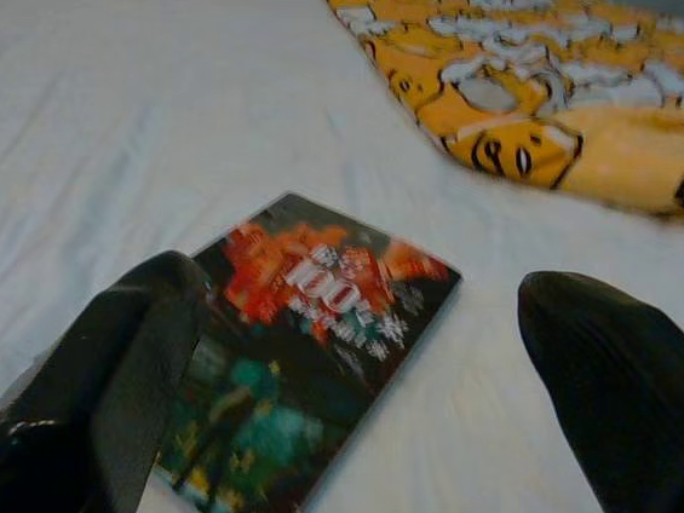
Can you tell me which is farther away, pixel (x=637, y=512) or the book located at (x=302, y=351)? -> book located at (x=302, y=351)
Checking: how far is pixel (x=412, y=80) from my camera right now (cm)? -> 58.7
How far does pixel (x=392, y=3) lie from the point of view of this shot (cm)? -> 91.8
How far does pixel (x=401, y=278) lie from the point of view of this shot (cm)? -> 30.6
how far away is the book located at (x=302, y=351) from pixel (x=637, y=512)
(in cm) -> 19.6
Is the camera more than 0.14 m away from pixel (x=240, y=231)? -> Yep
